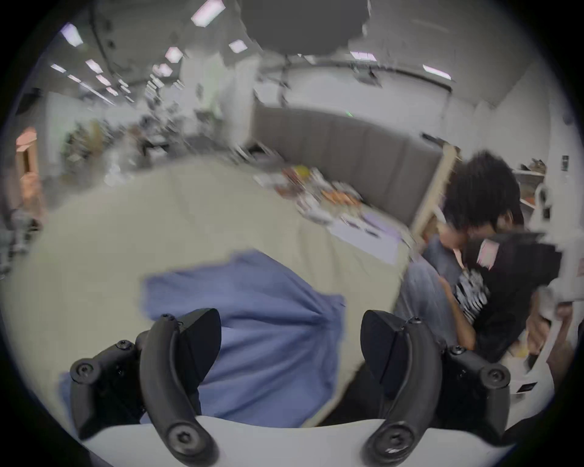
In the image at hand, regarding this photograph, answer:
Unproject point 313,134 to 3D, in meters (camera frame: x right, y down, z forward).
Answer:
(0.110, -0.503, 0.774)

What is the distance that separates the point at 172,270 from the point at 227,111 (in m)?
3.812

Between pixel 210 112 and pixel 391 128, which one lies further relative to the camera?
pixel 210 112

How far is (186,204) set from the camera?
49.4 cm

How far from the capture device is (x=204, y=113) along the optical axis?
2.708 m

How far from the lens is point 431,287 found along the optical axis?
0.392 metres

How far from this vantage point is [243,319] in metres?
0.248

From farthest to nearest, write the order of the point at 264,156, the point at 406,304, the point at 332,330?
the point at 264,156 > the point at 406,304 > the point at 332,330

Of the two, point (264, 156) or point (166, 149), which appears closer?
point (264, 156)

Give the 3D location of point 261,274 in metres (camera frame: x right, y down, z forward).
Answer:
(-0.060, 0.079, 0.332)

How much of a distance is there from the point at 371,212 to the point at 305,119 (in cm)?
57.7

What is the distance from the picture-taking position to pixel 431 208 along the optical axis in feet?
1.781

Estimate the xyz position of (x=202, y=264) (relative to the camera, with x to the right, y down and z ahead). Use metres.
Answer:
(-0.182, 0.062, 0.320)

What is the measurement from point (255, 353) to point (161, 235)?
0.356m

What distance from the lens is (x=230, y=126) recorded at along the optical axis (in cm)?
293.3

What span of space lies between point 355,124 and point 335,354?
2.646 feet

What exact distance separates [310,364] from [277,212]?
426 mm

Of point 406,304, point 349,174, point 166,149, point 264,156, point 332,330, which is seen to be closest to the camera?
point 332,330

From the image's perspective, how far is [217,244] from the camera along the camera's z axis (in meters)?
0.374

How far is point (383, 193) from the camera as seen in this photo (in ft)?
2.175

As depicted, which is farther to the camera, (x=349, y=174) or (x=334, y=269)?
(x=349, y=174)

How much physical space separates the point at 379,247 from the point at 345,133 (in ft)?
1.749

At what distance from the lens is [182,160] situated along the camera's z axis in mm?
2709
